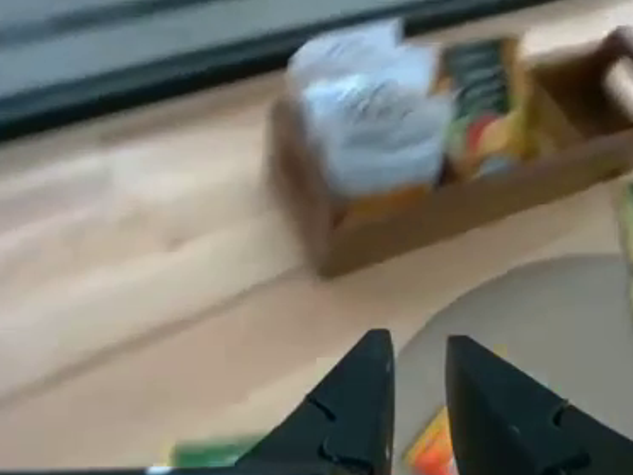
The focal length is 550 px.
camera-to-orange sachet near (431, 460) distance (meters): 0.25
the surface at (7, 79) distance from lens (meters): 1.43
lens-to-surface at (46, 120) distance (meters): 0.32
the surface at (7, 79) ↔ the orange sachet near (431, 460) distance (meters): 1.50
